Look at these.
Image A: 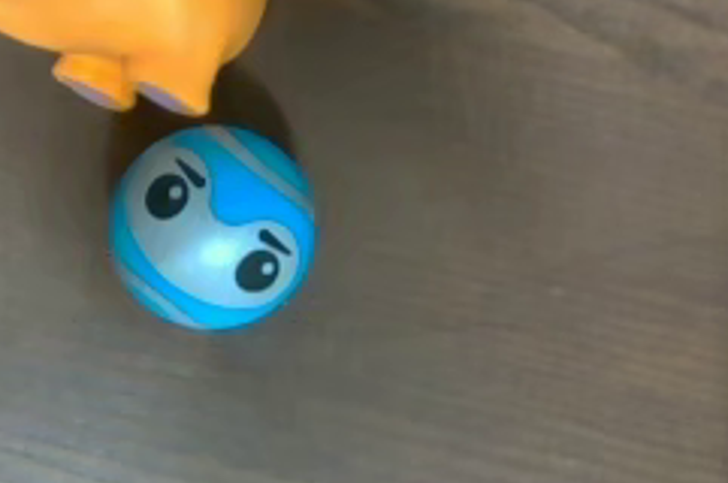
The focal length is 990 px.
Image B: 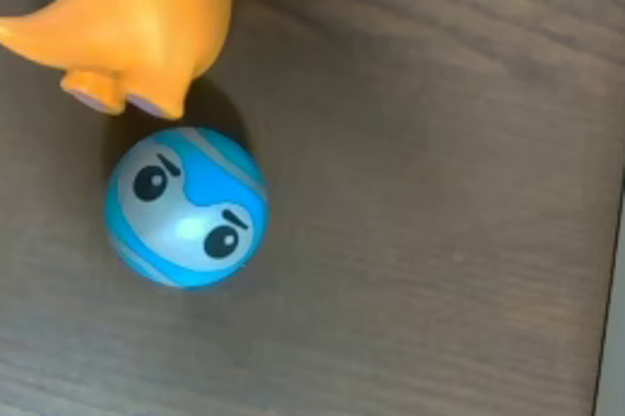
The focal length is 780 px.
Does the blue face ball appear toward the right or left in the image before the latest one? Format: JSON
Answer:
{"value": "left"}
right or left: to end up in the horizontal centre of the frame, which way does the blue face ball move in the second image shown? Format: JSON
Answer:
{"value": "right"}
